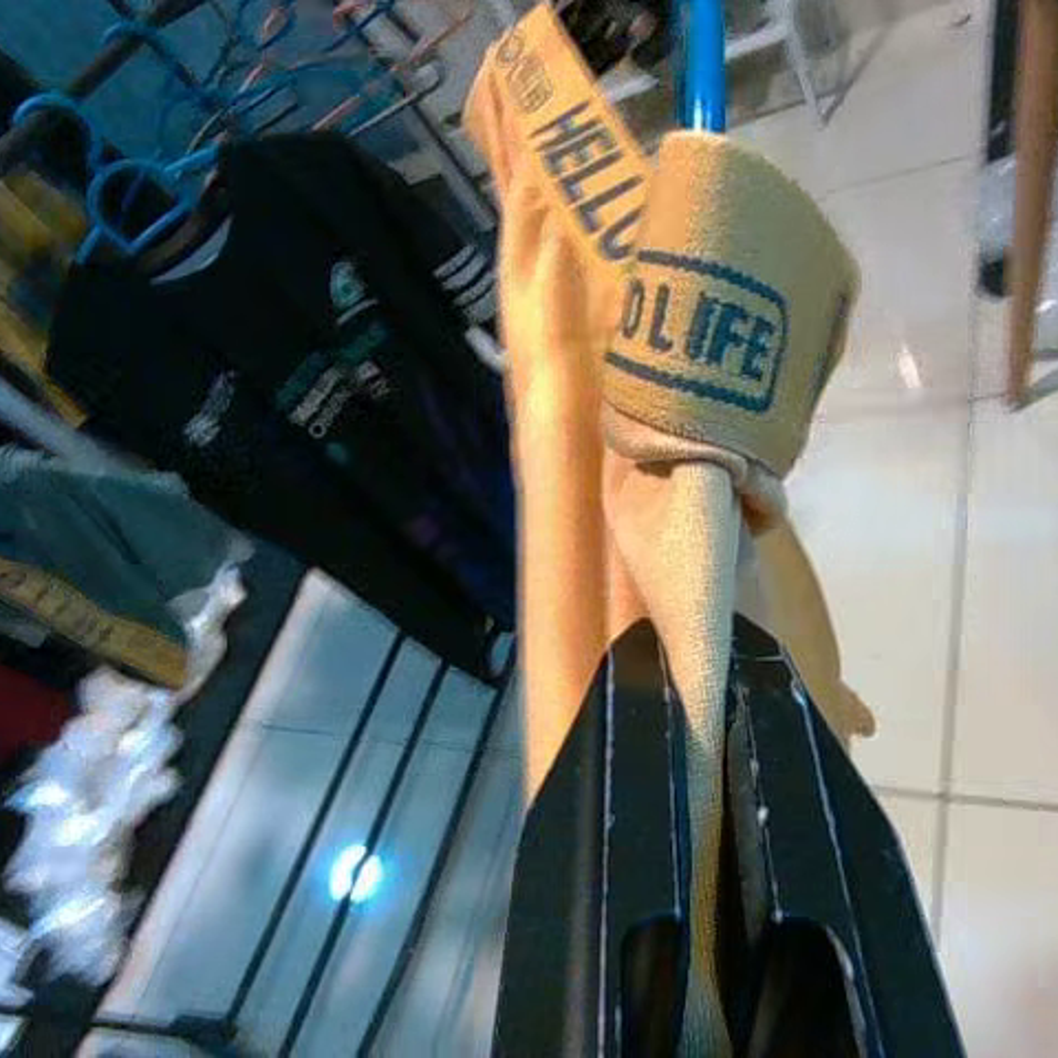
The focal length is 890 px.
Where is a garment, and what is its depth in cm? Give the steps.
Pixel: (303, 375)
Endpoints: (243, 526), (442, 225)
Size in pixels = sqrt((442 - 243)**2 + (526 - 225)**2) = 361 px
Real size ~ 35.6 cm
Distance from the camera = focal length * real size / size in pixels = 890 * 35.6 / 361 = 87.8 cm
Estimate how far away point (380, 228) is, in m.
0.856
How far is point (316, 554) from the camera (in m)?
0.917
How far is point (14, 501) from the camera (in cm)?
59.9
